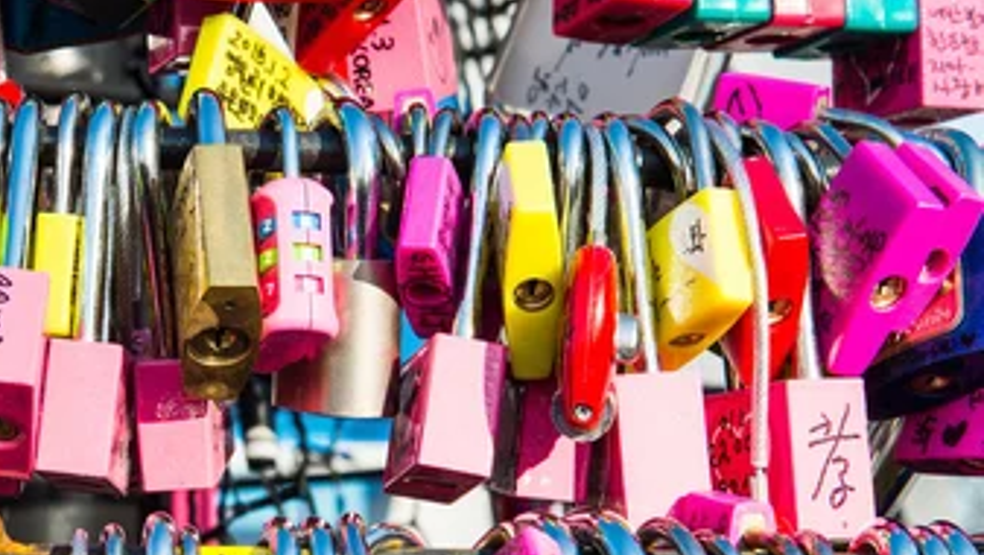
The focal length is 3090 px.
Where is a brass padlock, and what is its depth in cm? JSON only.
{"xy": [214, 261], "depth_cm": 60.8}
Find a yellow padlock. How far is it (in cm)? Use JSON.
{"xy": [696, 246], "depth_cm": 64.5}
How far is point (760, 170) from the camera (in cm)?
66.1
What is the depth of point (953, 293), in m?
0.653
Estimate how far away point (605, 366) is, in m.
0.623
